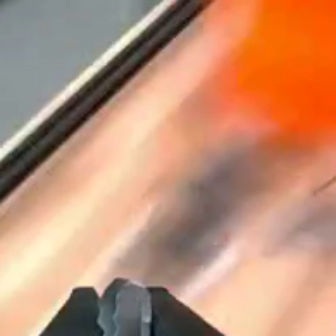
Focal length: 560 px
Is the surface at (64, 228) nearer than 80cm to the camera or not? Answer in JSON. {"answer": true}
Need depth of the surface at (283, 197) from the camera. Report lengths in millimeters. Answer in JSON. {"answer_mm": 480}
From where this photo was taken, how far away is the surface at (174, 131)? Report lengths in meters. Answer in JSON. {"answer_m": 0.513}
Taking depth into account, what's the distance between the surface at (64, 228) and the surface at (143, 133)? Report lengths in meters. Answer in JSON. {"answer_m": 0.118}
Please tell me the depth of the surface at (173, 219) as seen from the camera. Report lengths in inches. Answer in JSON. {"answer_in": 18.0}
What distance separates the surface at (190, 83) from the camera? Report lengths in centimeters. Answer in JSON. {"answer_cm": 54.9}
